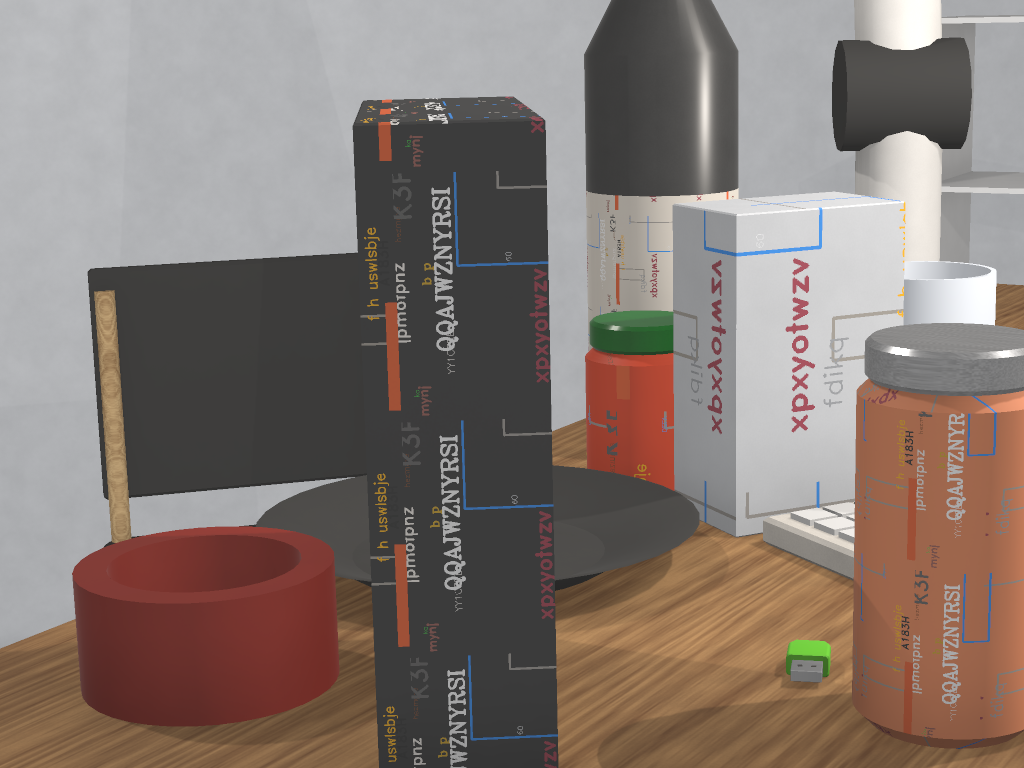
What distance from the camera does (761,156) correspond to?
375.0cm

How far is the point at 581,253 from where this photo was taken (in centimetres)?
368.3

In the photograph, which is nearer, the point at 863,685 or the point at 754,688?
the point at 863,685

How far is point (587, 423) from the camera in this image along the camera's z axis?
38.55 inches

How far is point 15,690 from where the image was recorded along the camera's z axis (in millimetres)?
720

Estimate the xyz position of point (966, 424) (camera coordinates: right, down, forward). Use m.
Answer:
(0.153, 0.014, 0.612)

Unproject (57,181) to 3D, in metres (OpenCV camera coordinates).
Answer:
(-0.842, -0.375, 3.376)

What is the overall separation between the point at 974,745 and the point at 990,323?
1.463ft

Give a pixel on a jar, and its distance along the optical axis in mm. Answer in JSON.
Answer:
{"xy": [940, 535], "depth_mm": 622}

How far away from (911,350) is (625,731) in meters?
0.17

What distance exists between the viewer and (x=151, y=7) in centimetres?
336.4

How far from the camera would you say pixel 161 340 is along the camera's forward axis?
8.402 ft

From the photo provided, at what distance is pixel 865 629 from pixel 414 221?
0.728 feet

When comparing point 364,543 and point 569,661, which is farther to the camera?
point 364,543

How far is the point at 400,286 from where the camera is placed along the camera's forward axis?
583 millimetres

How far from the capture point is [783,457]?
905 mm

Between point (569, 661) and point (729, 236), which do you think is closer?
point (569, 661)

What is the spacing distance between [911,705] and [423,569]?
18.0 cm
